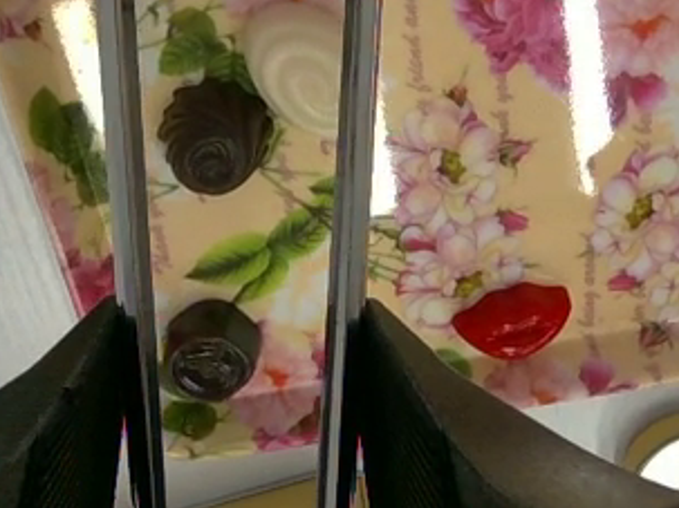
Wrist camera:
If every pixel's x is replaced by image width minus x, does the dark swirl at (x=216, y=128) then sit to the left or right of the red sweet at (x=514, y=321)? -> Right.
Ranking the objects by how close they appear to the image's bottom edge, closest first, does the red sweet at (x=514, y=321) rank above the white sweet at (x=290, y=39)? -> Yes.
If you were moving the red sweet at (x=514, y=321) instead, would you move it right or left, as the camera sees it, to put it dead centre? -> Left.
In a y-up frame laid over the photo, is the y component of the offset vector from the white sweet at (x=290, y=39) toward the dark swirl negative or positive? -> Negative.
